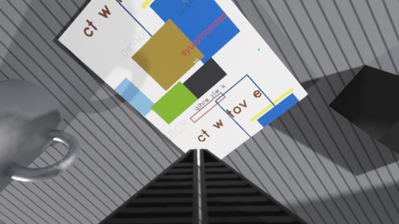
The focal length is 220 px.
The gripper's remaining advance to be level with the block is 2.5 inches.
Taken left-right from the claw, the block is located 5.7 inches to the right.
